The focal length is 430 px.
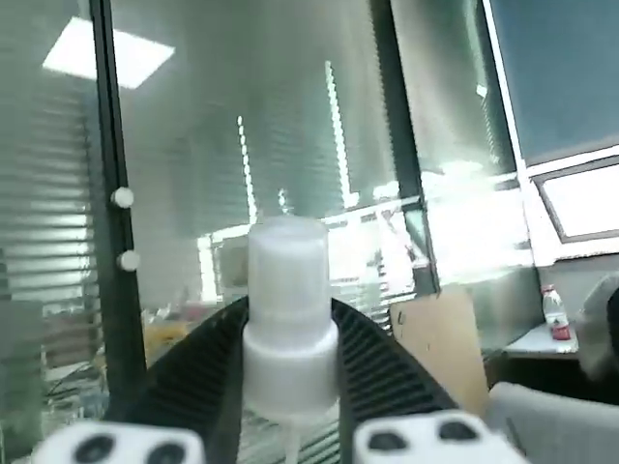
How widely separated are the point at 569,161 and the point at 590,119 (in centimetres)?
18.3

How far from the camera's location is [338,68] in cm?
112.8

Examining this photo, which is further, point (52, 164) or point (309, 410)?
point (52, 164)

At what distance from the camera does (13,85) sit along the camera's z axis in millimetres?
599

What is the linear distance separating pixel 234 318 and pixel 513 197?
1.93 metres

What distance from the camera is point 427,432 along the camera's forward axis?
2.93 inches

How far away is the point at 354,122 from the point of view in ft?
3.76

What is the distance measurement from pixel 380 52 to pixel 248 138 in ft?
2.04

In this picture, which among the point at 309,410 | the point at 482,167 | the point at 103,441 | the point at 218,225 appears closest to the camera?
the point at 103,441

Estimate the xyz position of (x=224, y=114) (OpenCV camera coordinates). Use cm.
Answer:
(-18.1, -22.8, 84.4)

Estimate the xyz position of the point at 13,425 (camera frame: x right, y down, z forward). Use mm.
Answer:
(-391, 248, 553)

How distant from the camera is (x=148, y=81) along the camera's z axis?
739 mm

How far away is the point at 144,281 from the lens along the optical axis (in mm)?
691

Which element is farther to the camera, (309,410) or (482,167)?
(482,167)

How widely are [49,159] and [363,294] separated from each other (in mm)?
722

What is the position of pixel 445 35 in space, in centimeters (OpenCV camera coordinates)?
(46.4, -72.2, 160.4)

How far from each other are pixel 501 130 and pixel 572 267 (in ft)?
2.36

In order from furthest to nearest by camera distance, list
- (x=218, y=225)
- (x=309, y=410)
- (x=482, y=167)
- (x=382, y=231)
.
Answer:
(x=482, y=167) > (x=382, y=231) > (x=218, y=225) > (x=309, y=410)

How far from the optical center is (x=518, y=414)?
0.55 metres

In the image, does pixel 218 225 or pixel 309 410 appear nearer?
pixel 309 410

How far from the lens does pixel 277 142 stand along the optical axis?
3.071 feet

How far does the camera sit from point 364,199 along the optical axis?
112.9cm

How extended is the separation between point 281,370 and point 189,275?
675 mm
